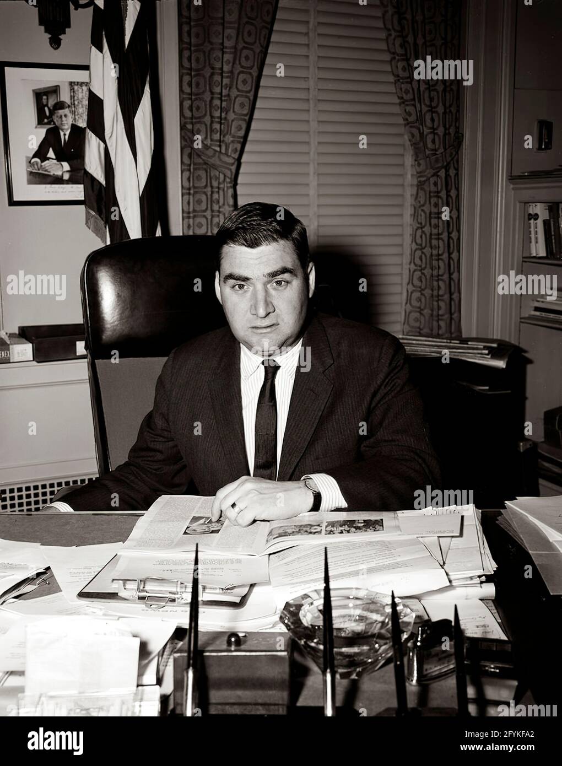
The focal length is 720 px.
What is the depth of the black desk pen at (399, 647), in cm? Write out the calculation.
Opposite edges: (393, 593), (403, 715)
Actual size parallel to the image plane: about 11.3 cm
Size in pixels = sqrt((403 - 393)^2 + (715 - 593)^2) = 122 px
Distance from the camera = focal length * actual size / size in pixels = 720 * 11.3 / 122 = 66.7 cm
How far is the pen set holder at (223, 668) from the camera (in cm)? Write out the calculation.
Opposite edges: (173, 673), (289, 673)
Actual size parallel to the image plane: about 12.2 cm
Size in pixels = 289 - 173 = 116 px
Distance from the camera = focal length * actual size / size in pixels = 720 * 12.2 / 116 = 75.7 cm
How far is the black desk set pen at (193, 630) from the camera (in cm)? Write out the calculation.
Opposite edges: (196, 544), (193, 717)
Actual size parallel to the image plane: about 16.5 cm
Size in pixels = sqrt((196 - 193)^2 + (717 - 544)^2) = 173 px
Distance from the camera = focal length * actual size / size in pixels = 720 * 16.5 / 173 = 68.7 cm
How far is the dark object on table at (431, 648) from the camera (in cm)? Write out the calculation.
Opposite edges: (430, 620), (430, 682)
Actual size parallel to the image plane: about 6.9 cm
Size in pixels = 682 - 620 = 62 px
Distance from the camera = focal length * actual size / size in pixels = 720 * 6.9 / 62 = 80.1 cm
